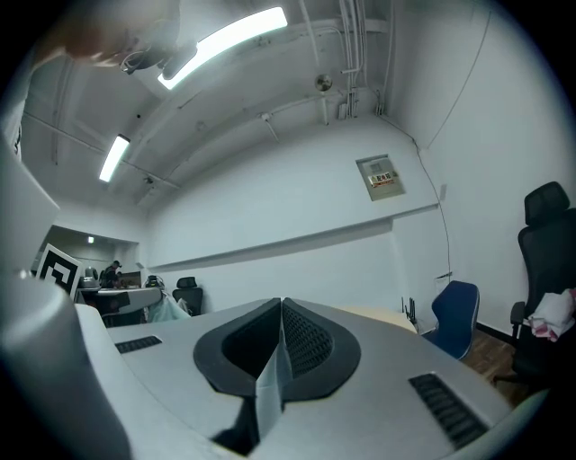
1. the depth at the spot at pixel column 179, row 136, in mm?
1553 millimetres from the camera.
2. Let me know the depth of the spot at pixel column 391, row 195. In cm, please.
126 centimetres or so.
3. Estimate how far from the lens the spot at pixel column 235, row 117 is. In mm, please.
1552 millimetres from the camera.
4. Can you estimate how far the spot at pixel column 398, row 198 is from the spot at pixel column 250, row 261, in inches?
I get 76 inches.
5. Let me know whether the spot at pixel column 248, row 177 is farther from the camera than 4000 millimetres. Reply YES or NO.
NO.
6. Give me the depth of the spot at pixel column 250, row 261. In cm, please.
The depth is 174 centimetres.
